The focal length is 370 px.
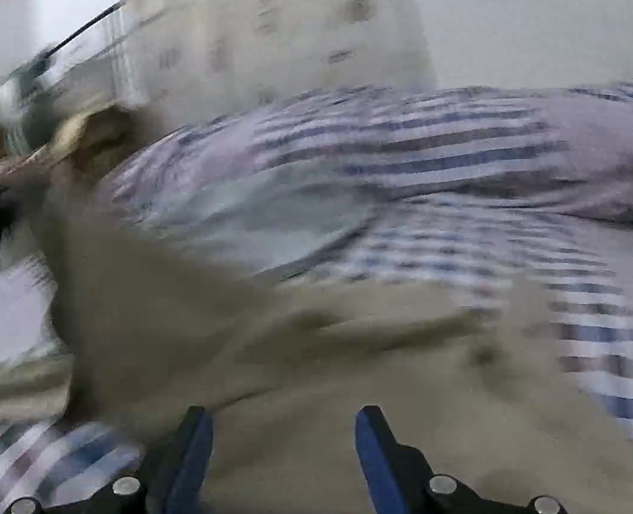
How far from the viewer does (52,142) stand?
1222 millimetres

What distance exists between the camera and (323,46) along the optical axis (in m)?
1.150

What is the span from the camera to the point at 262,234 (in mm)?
532

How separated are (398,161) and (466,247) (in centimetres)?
29.4

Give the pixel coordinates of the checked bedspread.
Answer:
[608,336]

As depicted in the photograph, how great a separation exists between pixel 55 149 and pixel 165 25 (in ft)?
2.278

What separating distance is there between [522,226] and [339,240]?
0.345m

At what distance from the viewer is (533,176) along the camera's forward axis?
63.6cm

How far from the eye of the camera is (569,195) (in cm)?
60.2

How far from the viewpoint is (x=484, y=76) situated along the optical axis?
3.328 feet

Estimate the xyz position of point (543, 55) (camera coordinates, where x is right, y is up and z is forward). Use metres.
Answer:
(0.731, 0.682, 0.876)

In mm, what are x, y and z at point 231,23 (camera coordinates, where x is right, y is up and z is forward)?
(-297, 920, 1181)

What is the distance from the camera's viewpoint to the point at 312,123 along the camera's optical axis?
77.5 cm

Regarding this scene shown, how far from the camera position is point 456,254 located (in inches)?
19.56

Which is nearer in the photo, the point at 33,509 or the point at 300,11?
the point at 33,509

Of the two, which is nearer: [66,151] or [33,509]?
[33,509]

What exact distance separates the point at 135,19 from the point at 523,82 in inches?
60.95
